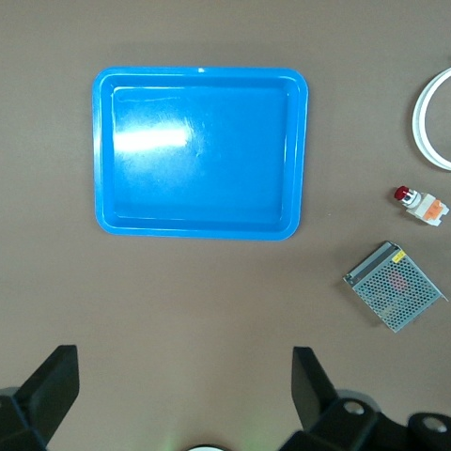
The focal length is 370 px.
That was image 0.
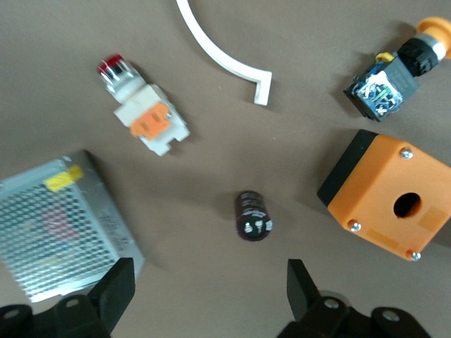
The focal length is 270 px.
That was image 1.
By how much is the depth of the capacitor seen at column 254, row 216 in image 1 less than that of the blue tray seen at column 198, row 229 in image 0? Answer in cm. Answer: 38.2 cm
